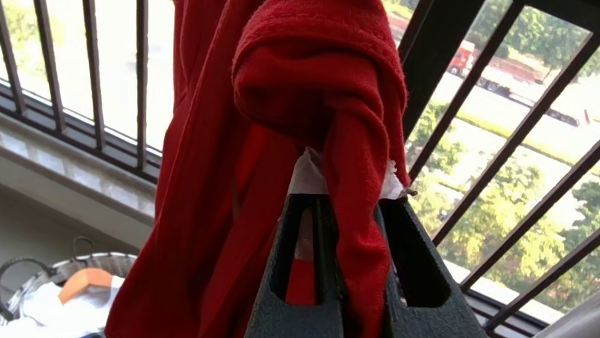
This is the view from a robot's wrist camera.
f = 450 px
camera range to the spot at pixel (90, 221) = 1271 mm
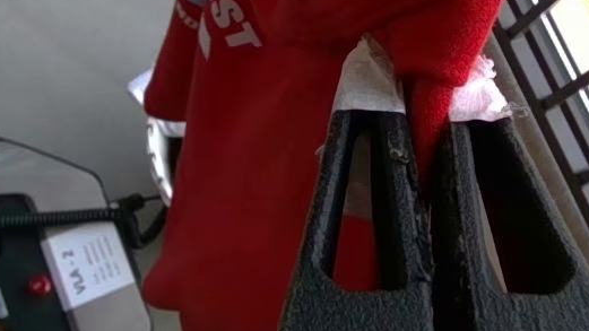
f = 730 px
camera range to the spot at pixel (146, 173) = 1302 mm
